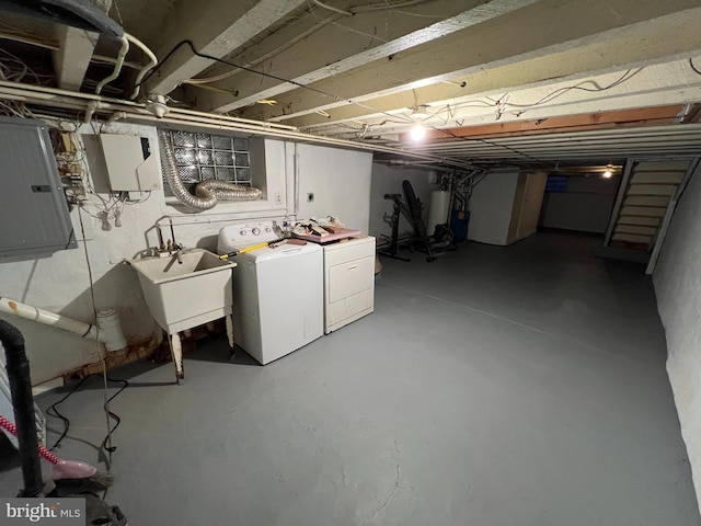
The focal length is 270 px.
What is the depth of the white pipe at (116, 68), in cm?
106.0
